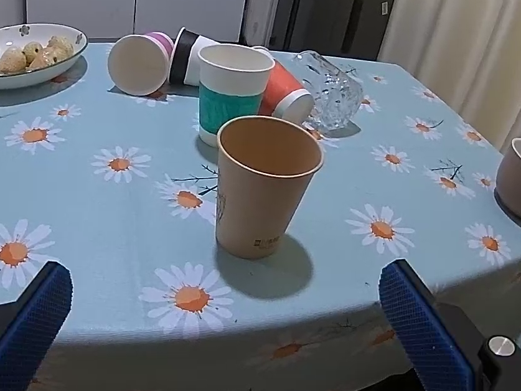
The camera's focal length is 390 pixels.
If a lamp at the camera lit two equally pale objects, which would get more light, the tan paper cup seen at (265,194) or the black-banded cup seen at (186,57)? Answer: The tan paper cup
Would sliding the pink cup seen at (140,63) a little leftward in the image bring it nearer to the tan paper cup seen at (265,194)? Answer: No
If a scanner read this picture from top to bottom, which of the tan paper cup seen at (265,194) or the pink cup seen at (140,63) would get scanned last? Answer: The tan paper cup
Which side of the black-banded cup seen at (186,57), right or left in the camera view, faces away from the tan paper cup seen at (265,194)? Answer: Left
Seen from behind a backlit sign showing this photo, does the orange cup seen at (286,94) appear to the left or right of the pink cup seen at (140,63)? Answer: Left
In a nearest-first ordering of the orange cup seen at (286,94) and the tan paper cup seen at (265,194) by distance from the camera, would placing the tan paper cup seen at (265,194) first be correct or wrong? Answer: Correct
